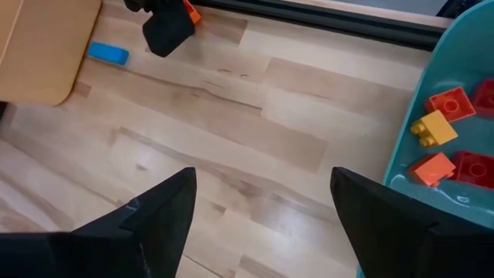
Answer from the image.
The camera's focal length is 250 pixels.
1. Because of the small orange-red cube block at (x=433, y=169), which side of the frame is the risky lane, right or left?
right
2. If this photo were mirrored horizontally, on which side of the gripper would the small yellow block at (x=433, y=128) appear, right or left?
left
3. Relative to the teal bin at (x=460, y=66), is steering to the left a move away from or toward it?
away from
